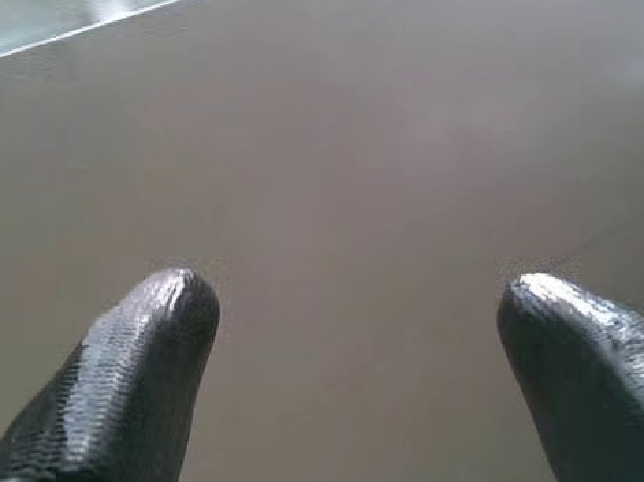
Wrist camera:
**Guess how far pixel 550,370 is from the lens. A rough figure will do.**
Around 85 mm

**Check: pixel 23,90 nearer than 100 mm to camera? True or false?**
False

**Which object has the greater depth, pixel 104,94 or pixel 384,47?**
Pixel 384,47

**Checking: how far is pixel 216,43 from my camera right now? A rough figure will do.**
Around 299 mm

